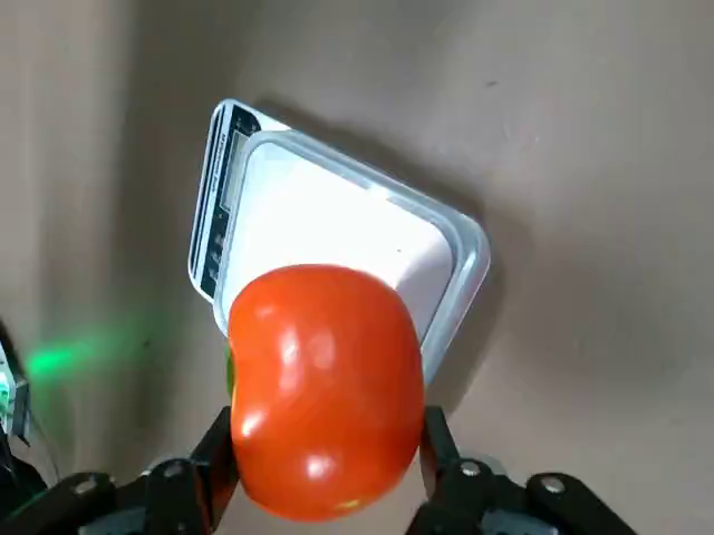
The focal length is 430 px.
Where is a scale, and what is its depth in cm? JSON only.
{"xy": [283, 201], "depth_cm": 24.3}
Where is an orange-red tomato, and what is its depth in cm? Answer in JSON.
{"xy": [326, 418], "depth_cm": 12.6}
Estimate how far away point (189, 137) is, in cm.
33.7
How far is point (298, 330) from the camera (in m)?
0.131
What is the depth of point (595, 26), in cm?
17.5
